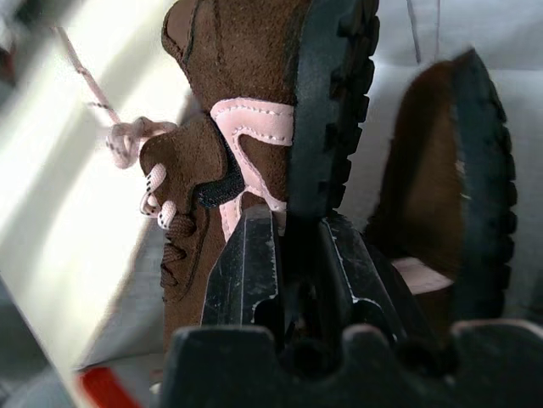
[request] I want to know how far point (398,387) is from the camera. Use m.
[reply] 0.050 meters
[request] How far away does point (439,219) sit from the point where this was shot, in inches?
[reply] 4.2 inches
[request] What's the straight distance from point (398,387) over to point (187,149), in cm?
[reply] 9.9 centimeters
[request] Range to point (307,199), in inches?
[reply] 3.5 inches
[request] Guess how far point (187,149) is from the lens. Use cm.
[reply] 12.2 centimeters
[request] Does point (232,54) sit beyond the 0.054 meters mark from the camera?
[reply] yes
